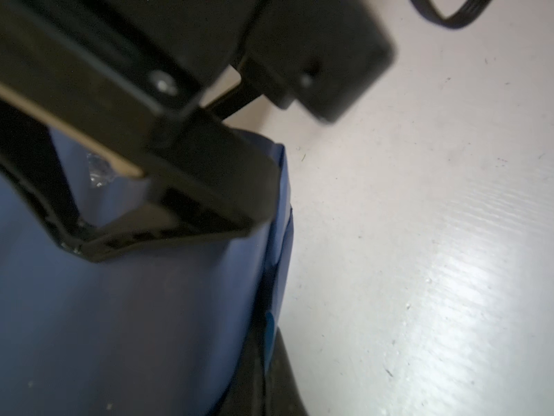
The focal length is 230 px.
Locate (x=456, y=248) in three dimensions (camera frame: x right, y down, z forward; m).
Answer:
(0.101, 0.021, 0.137)

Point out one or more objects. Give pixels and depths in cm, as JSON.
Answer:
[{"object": "tabletop", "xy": [455, 274], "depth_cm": 13.3}]

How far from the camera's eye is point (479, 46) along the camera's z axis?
173 mm

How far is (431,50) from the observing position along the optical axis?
17.9cm

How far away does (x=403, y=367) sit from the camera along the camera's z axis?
12.3cm

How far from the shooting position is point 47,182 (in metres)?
0.065

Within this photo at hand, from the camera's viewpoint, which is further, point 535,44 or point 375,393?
point 535,44

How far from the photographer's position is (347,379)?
0.125 m

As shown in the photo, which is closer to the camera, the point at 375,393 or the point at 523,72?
the point at 375,393

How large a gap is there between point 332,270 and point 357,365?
0.154 ft

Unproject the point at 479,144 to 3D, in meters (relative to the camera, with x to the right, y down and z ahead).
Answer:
(0.127, -0.037, 0.152)

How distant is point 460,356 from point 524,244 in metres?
0.067

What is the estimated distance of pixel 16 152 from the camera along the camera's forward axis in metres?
0.057

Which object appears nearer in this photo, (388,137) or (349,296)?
(349,296)

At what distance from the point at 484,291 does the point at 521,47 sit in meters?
0.160

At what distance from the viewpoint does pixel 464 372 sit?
119 millimetres

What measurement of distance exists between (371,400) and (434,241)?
8.8cm

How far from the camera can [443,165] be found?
15.2 centimetres
